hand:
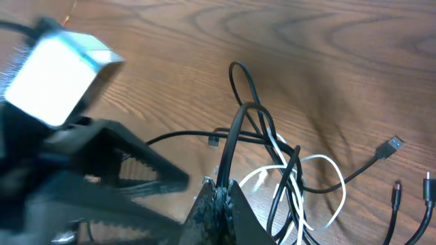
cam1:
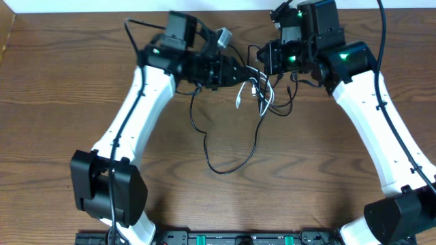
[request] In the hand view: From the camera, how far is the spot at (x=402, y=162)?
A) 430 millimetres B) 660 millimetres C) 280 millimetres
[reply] C
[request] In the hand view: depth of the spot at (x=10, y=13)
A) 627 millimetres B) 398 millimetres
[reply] A
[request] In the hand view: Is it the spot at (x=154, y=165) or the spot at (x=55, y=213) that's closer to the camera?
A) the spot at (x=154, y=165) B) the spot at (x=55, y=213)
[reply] B
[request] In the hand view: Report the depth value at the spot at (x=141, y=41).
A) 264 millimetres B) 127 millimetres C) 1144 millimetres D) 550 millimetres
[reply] D
